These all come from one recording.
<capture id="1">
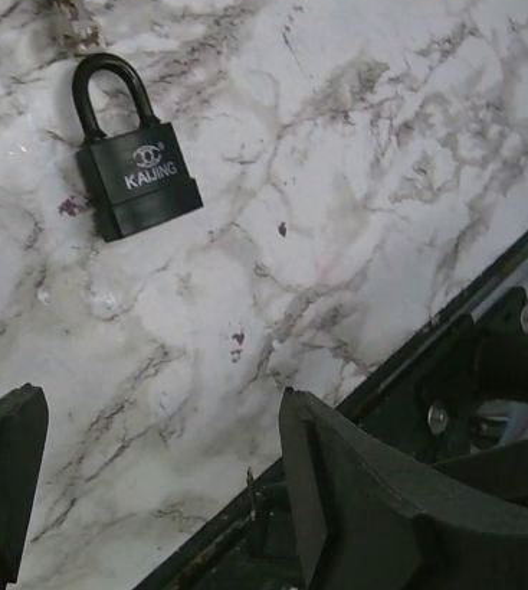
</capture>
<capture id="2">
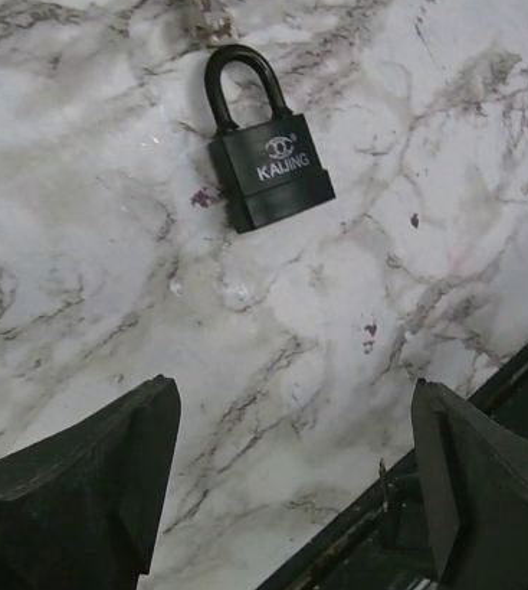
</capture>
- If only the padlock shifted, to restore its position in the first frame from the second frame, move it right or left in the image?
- left
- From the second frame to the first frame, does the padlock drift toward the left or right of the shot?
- left
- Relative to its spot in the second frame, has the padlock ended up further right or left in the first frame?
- left
